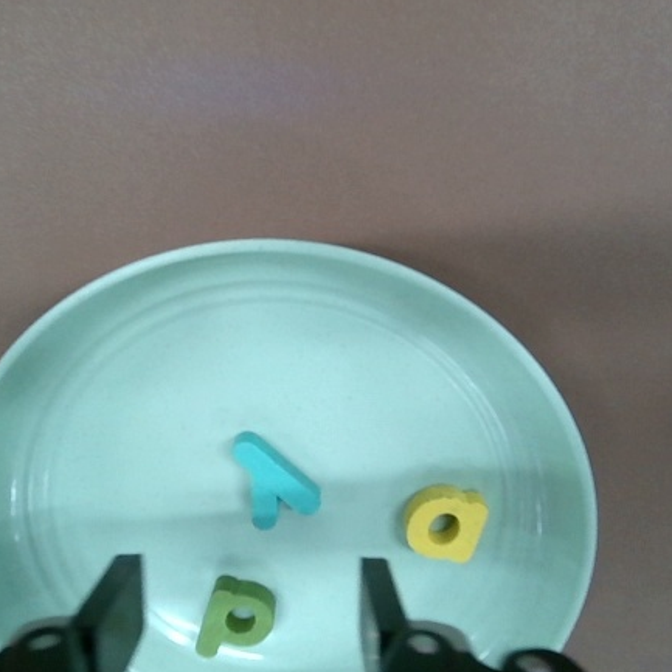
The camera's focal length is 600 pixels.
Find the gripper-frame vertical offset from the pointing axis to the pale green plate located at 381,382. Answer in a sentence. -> In gripper coordinates, the vertical correction needed to align with the pale green plate located at 381,382 is 5.3cm up.
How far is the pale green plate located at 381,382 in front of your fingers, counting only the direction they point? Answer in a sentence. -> Moving straight along its axis, the tool tip reaches the level of the pale green plate located at 381,382 after 2.8cm.
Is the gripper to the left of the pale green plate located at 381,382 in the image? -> Yes
